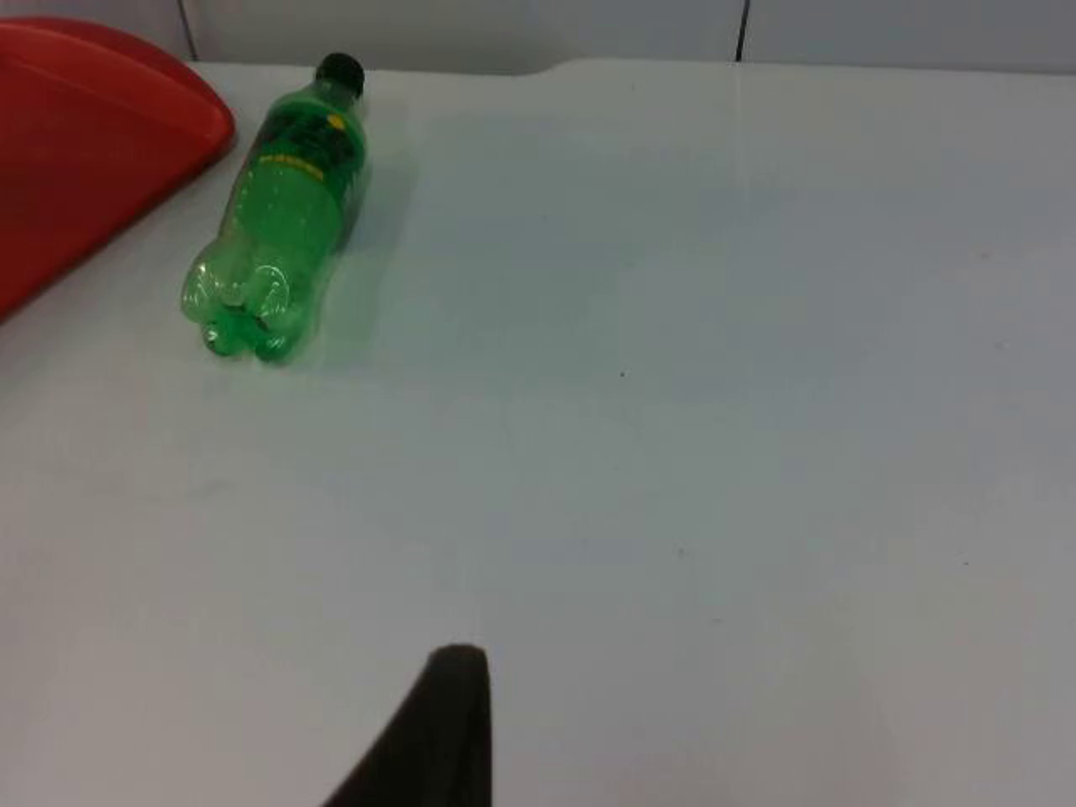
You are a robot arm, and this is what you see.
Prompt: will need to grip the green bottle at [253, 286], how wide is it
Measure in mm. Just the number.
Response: 62

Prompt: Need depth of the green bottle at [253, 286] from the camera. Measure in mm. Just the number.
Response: 505

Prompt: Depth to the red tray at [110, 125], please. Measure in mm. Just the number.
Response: 669

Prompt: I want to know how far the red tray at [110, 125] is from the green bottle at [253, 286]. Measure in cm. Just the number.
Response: 24.8

